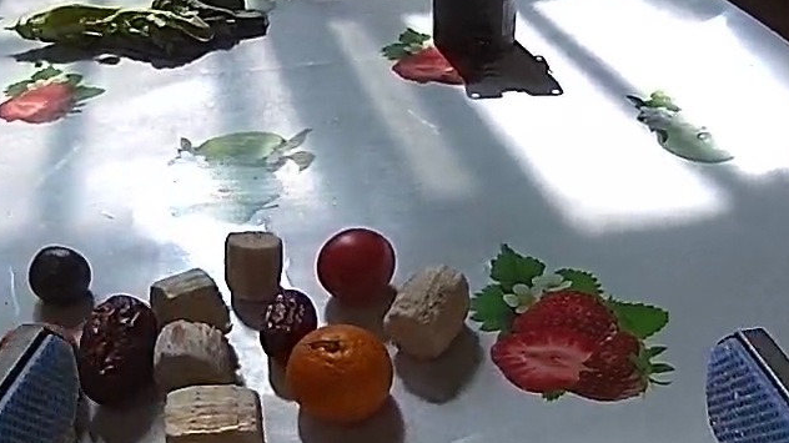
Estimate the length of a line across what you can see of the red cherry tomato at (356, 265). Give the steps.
Real size ≈ 3.1 cm
Endpoints: (316, 265), (395, 265)
Size in pixels = 395 − 316 = 79 px
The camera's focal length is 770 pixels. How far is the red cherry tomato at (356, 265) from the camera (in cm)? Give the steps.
Distance = focal length × real size / size in pixels = 770 × 3.1 / 79 = 30.2 cm
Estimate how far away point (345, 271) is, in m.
0.29
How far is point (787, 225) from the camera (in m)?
0.32
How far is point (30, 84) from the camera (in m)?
0.49
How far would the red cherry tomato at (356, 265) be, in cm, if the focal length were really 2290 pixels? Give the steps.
Distance = focal length × real size / size in pixels = 2290 × 3.1 / 79 = 89.9 cm
